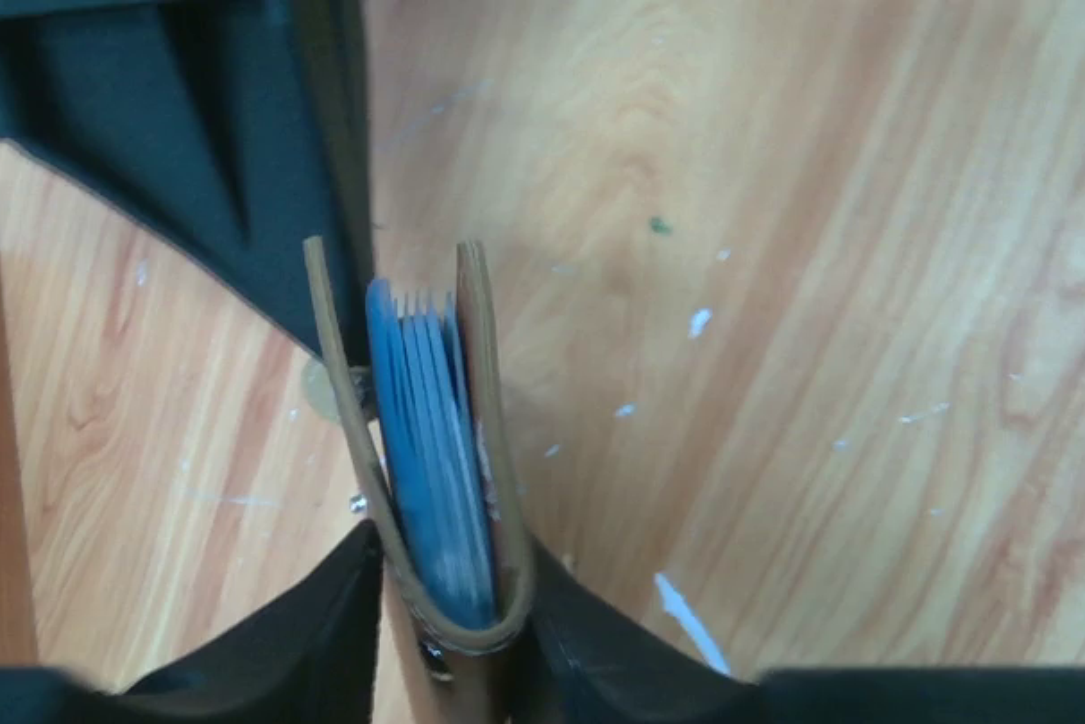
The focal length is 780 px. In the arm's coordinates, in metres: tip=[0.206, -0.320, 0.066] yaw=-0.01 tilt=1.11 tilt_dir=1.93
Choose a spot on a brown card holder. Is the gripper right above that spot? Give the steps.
Brown card holder: at (453, 658)
Going straight down, the gripper lands at: (565, 535)
Gap right in the image: about 0.016 m, after correcting for the viewing angle (in raw pixels, the point is left of the landing spot)
Gap up in the image: about -0.020 m
Image right, in the arm's axes = (cos(yaw), sin(yaw)) = (cos(-0.01), sin(-0.01)) = (1.000, -0.010)
Image up, in the arm's axes = (-sin(yaw), cos(yaw)) = (0.010, 1.000)
Move = gap right * image right + gap up * image up = 0.016 * (1.000, -0.010) + (-0.020) * (0.010, 1.000) = (0.016, -0.020) m
Goal = tip + move = (0.206, -0.320) + (0.016, -0.020) = (0.222, -0.340) m
Length of the move = sqrt(0.016^2 + (-0.020)^2) = 0.026 m
Lined up (within 0.02 m)? 0.026 >= 0.02, so no
